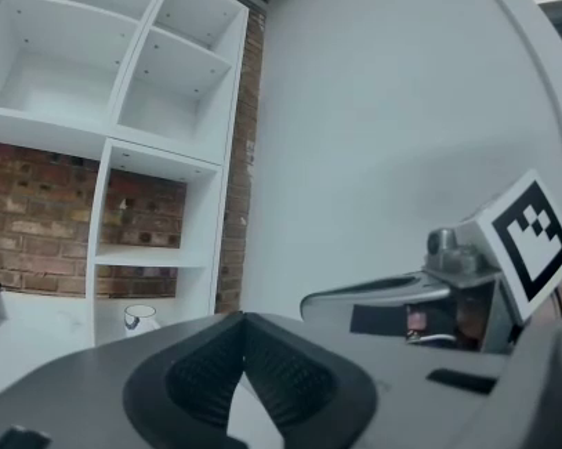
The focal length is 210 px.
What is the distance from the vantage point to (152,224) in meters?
0.655

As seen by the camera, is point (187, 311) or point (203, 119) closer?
point (187, 311)

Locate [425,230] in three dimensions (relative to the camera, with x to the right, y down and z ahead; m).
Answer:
(0.383, 0.019, 0.514)

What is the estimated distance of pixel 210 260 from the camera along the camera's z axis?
49.8 centimetres

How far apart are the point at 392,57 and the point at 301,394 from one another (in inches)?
34.59

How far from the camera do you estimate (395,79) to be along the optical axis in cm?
56.2

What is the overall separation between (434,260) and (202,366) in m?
0.181

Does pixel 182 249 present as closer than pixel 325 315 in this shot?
No

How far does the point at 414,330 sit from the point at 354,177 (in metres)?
0.602

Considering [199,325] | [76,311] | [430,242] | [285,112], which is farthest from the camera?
[285,112]

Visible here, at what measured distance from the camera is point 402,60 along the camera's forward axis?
541mm

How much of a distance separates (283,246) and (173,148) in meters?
0.544

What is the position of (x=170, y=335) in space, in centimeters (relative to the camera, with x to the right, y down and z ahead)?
(-4.1, 4.4, 6.8)

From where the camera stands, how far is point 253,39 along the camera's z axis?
96.4 cm

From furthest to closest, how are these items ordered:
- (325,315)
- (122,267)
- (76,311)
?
(122,267) > (76,311) > (325,315)

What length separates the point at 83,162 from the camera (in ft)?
1.545

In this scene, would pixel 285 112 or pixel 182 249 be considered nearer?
pixel 182 249

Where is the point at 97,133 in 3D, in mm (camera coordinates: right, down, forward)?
(-361, -182, 294)

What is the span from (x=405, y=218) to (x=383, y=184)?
0.389ft

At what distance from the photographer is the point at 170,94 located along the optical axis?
59.9cm

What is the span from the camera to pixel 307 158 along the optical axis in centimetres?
77.7

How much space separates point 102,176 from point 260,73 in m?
1.046

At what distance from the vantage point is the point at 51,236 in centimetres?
41.3
